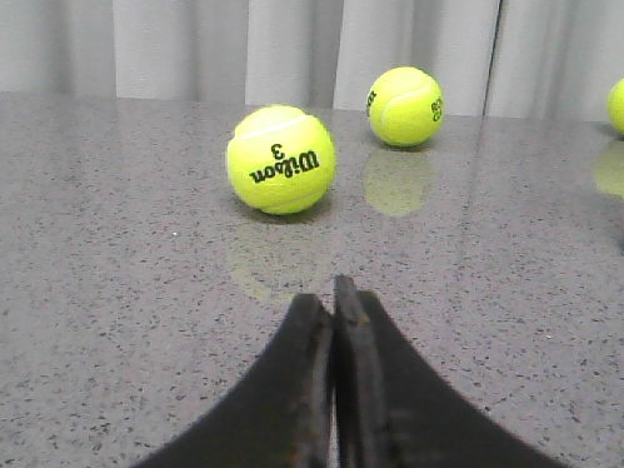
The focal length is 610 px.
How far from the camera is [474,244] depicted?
1.197 ft

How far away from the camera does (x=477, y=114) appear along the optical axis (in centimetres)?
65.2

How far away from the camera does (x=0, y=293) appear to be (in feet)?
1.001

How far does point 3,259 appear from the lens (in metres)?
0.335

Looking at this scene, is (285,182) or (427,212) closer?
(285,182)

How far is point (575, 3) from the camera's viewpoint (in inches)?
24.69

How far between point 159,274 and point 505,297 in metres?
0.178

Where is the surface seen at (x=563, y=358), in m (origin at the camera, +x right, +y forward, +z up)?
(0.108, 0.266, -0.053)

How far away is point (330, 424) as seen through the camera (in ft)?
0.329

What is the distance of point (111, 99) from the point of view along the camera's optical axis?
0.666 metres

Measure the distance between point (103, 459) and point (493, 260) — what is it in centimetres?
22.5

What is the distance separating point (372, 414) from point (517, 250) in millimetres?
297

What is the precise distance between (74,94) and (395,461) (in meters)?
0.679

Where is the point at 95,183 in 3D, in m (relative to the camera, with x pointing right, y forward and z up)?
(-0.153, 0.440, 0.036)

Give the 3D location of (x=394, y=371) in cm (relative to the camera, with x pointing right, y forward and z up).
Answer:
(1.2, 8.9, -1.9)

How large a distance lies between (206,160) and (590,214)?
28.7 centimetres

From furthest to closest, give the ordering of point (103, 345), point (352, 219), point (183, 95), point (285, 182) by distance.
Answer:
1. point (183, 95)
2. point (352, 219)
3. point (285, 182)
4. point (103, 345)

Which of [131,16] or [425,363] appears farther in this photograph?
[131,16]

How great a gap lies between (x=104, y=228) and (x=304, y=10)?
338 mm

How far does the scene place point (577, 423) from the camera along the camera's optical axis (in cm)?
23.2

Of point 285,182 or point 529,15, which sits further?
point 529,15

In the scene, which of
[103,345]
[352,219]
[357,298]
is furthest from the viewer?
[352,219]

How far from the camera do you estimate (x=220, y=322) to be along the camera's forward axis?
0.285m
